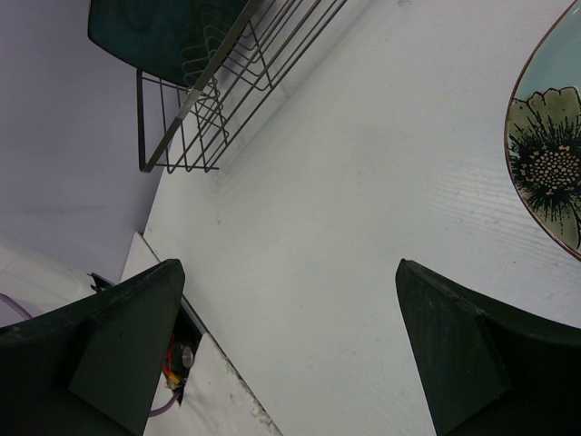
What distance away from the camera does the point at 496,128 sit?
25.1 cm

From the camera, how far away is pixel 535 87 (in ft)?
0.725

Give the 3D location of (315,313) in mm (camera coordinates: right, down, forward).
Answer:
(28, 95, 348)

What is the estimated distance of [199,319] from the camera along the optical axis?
20.49 inches

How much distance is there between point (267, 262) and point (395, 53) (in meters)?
0.256

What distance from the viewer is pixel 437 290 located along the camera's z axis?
106mm

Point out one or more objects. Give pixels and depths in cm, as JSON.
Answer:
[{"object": "flowered mint-green plate", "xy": [549, 154], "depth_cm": 21.3}]

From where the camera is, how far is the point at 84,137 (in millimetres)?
669

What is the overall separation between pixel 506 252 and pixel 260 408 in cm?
29.2

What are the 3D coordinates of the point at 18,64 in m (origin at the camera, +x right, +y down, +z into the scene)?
(-0.441, -0.249, 0.580)

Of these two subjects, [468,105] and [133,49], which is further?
[133,49]

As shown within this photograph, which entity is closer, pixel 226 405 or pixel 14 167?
pixel 226 405

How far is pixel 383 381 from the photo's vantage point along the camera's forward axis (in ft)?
0.919

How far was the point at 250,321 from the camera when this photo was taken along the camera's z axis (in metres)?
0.425

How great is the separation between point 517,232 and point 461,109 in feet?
0.341

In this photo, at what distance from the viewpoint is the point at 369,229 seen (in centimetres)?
31.8

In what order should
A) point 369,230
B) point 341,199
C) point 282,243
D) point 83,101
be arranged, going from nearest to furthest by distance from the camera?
point 369,230, point 341,199, point 282,243, point 83,101

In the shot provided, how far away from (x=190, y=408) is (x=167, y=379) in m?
0.060
